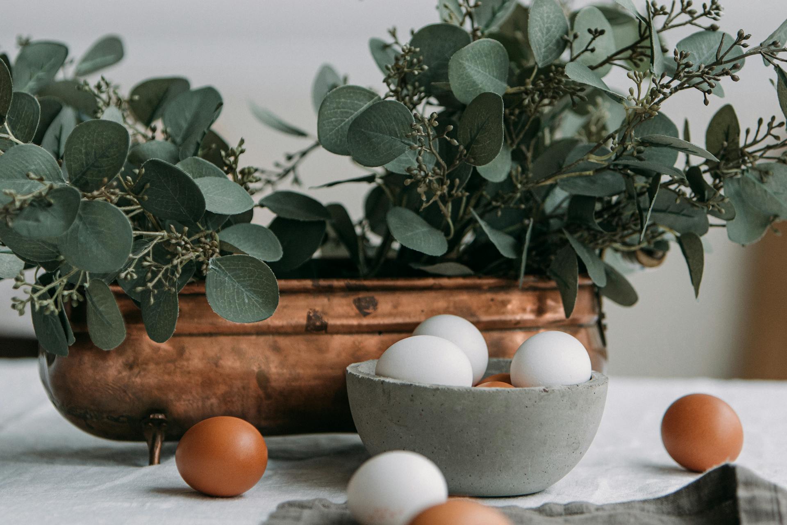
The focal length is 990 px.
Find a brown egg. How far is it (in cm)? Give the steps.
Position in the image: (222, 457)
Edges: (175, 459), (267, 453)
Size in the image = √((267 - 175)² + (459 - 453)²) = 92 px
Actual size ≈ 5.4 cm
Depth = focal length · actual size / size in the image = 990 · 5.4 / 92 = 58.1 cm
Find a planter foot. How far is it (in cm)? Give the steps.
Position in the image: (154, 436)
Edges: (153, 464), (156, 413)
Size in the image = √((156 - 153)² + (464 - 413)²) = 51 px
Actual size ≈ 3.4 cm
Depth = focal length · actual size / size in the image = 990 · 3.4 / 51 = 66.0 cm
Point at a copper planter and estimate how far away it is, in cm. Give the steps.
Position in the image: (287, 352)
Edges: (51, 396), (594, 293)
Size in the image = √((594 - 51)² + (396 - 293)²) = 553 px
Actual size ≈ 37.0 cm
Depth = focal length · actual size / size in the image = 990 · 37.0 / 553 = 66.2 cm
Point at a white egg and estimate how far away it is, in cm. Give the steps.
Position in the image: (426, 362)
Edges: (380, 357), (472, 367)
Size in the image = √((472 - 380)² + (367 - 357)²) = 93 px
Actual size ≈ 5.4 cm
Depth = focal length · actual size / size in the image = 990 · 5.4 / 93 = 57.5 cm
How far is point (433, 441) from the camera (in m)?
0.57
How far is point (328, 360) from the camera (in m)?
0.67
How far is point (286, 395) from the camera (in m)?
0.67
